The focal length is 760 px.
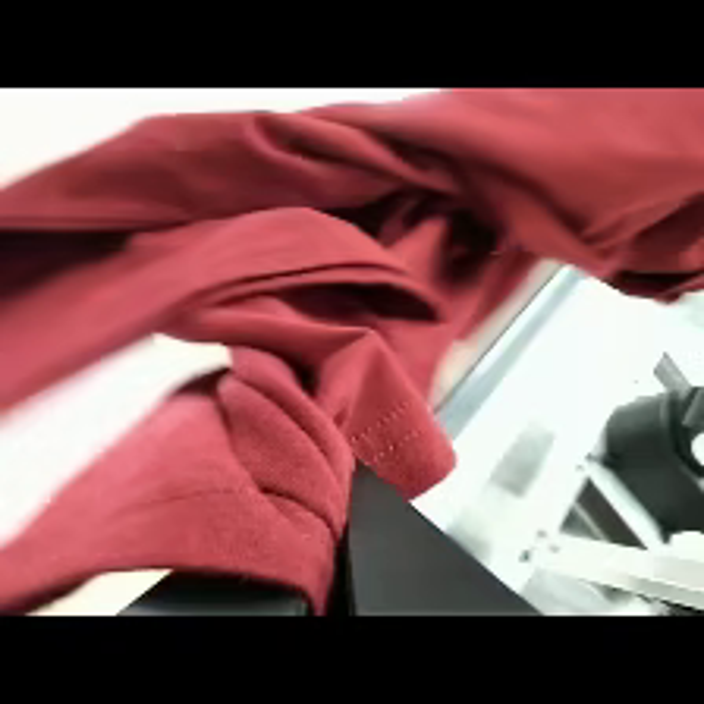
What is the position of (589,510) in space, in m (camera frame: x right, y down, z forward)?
(0.249, 0.140, 0.719)

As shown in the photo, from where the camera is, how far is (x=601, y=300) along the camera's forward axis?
86.3 cm

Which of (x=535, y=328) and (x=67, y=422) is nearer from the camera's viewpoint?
(x=67, y=422)

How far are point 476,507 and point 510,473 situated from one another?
0.188 feet

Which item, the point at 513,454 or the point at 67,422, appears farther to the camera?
the point at 513,454

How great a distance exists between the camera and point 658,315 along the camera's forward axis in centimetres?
91.5

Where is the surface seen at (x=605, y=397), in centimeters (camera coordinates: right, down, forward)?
(29.1, 3.5, 79.3)

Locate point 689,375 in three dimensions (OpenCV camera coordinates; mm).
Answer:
(421, 14, 879)

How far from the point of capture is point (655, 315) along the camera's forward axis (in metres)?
0.910

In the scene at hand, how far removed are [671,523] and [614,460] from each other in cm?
8.1

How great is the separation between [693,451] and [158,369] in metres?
0.484

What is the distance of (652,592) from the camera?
0.515 metres

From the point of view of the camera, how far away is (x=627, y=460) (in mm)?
731

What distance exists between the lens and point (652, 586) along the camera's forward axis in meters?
0.514

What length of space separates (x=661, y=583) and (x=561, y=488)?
205 mm

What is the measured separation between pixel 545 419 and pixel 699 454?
0.140 metres

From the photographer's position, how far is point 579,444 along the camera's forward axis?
2.430 feet

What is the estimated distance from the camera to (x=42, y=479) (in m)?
0.498

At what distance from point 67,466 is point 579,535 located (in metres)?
0.464

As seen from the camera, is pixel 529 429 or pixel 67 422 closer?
pixel 67 422

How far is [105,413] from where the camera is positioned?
530mm
